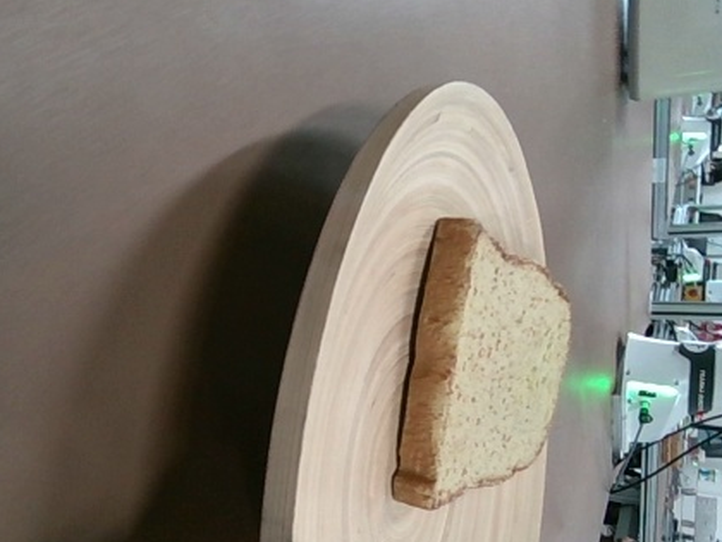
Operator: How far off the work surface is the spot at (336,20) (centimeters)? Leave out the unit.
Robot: 0.0
